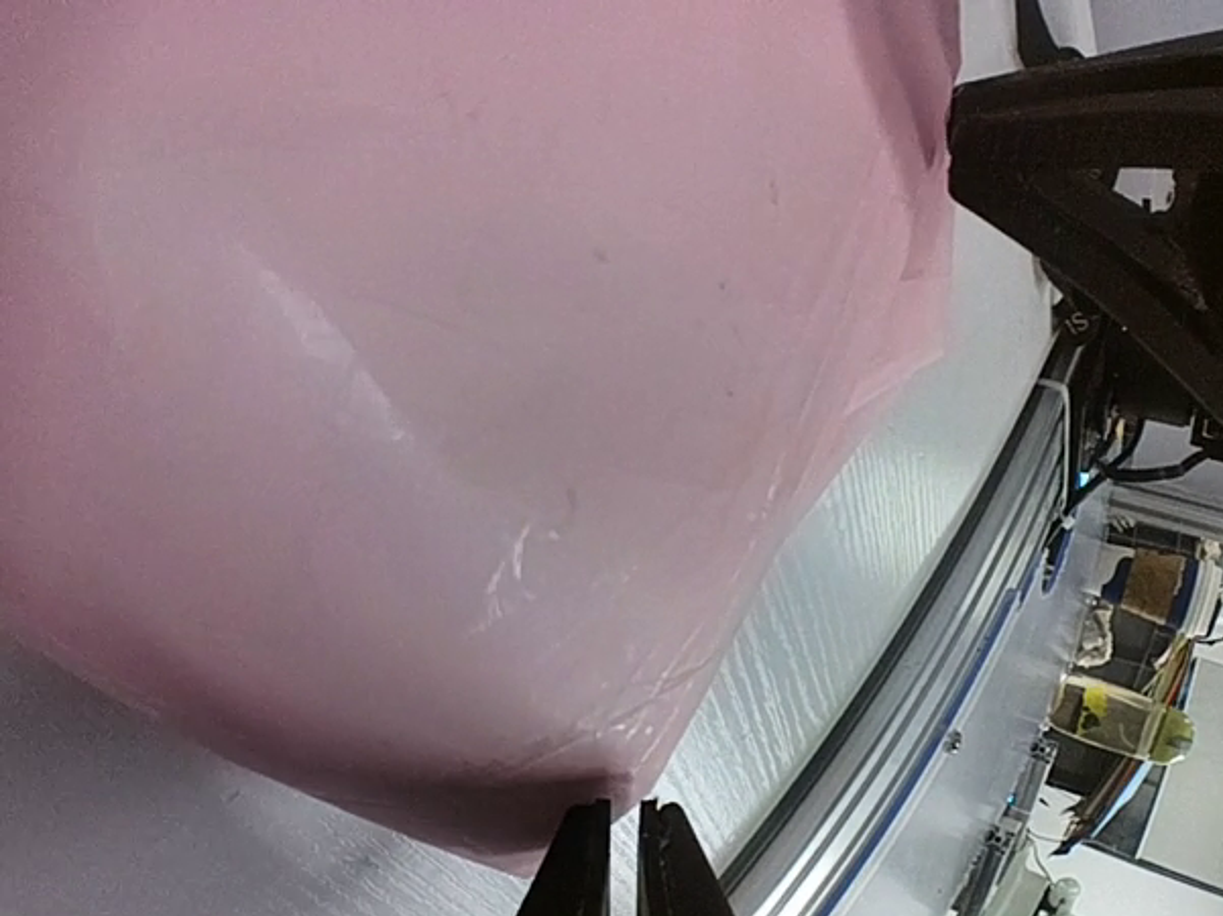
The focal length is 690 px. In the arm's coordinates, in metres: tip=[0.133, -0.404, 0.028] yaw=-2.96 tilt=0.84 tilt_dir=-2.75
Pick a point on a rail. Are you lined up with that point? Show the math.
Rail: at (916, 693)
Spot straight below the gripper: (527, 754)
Error right in the picture ~ 0.154 m
Error up in the picture ~ -0.061 m (measured in the arm's xy plane; from this camera angle, the point appears above the landing spot)
Picture right, in the arm's axes = (cos(yaw), sin(yaw)) = (cos(-2.96), sin(-2.96)) = (-0.984, -0.181)
Picture up, in the arm's axes = (-sin(yaw), cos(yaw)) = (0.181, -0.984)
Move = error right * picture right + error up * picture up = 0.154 * (-0.984, -0.181) + (-0.061) * (0.181, -0.984) = (-0.163, 0.032) m
Target = tip + move = (0.133, -0.404) + (-0.163, 0.032) = (-0.030, -0.372) m
Distance to move = sqrt((-0.163)**2 + 0.032**2) = 0.166 m
Lined up (within 0.02 m)? 0.166 >= 0.02, so no
